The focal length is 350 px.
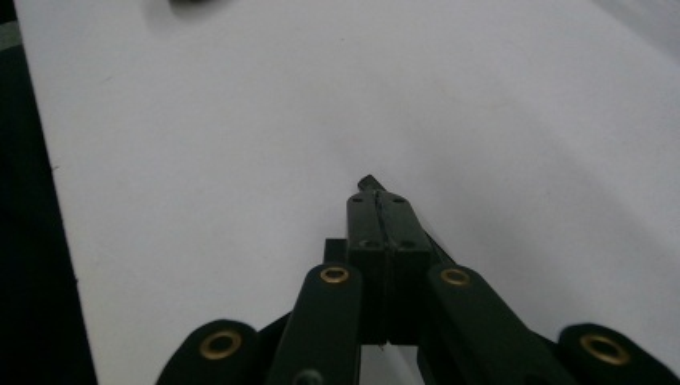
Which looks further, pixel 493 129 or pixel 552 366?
pixel 493 129

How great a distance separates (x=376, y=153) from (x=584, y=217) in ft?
0.23

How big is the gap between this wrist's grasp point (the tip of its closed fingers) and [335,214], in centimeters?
1.2

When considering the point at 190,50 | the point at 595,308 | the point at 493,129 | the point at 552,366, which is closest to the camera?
the point at 552,366

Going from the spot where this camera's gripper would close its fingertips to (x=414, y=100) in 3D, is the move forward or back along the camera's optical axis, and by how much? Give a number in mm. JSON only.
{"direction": "forward", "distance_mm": 23}

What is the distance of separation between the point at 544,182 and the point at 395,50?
0.08 m

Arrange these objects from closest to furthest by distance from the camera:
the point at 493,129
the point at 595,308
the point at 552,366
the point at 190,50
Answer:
the point at 552,366 → the point at 595,308 → the point at 493,129 → the point at 190,50

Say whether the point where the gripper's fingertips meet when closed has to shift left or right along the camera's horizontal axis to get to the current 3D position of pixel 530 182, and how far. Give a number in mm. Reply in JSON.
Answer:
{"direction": "right", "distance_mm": 55}

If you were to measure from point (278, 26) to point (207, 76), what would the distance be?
40mm

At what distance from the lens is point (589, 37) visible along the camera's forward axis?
0.458 feet

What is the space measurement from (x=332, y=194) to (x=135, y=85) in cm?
10.5

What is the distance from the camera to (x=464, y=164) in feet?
0.40

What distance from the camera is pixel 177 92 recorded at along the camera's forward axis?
14.9 centimetres

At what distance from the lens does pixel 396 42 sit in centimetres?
14.9

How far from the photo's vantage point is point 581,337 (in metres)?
0.05

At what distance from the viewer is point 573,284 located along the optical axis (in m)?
0.10

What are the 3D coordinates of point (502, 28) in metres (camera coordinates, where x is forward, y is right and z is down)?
(0.146, 0.069, -0.069)

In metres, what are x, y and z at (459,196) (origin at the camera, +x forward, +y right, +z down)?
(0.116, 0.040, 0.001)

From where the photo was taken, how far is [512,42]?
0.467 ft

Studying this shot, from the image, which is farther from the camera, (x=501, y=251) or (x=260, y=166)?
(x=260, y=166)

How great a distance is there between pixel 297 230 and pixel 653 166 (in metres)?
0.12

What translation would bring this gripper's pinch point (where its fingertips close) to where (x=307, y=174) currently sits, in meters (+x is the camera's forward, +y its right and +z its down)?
(0.013, -0.021, -0.013)

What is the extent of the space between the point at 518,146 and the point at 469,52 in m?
0.05

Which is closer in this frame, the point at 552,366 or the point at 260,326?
the point at 552,366

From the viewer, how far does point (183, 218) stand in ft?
0.40

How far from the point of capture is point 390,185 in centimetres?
12.1

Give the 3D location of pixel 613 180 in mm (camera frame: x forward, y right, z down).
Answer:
(113, 90, -4)
